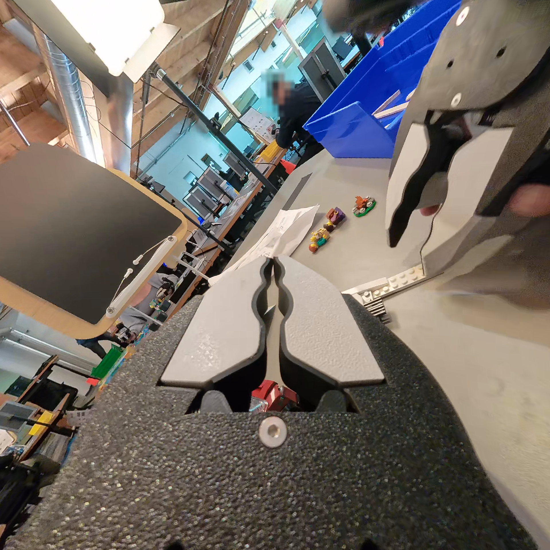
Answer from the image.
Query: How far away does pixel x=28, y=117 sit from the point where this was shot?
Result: Roughly 331.6 centimetres.
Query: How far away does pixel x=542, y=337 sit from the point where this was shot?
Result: Roughly 12.1 centimetres.
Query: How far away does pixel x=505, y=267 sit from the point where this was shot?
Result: Roughly 15.3 centimetres.
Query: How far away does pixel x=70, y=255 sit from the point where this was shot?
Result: Roughly 46.7 centimetres.
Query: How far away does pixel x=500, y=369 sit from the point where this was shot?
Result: Roughly 12.5 centimetres.
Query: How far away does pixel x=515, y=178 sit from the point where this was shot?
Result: Roughly 11.1 centimetres.
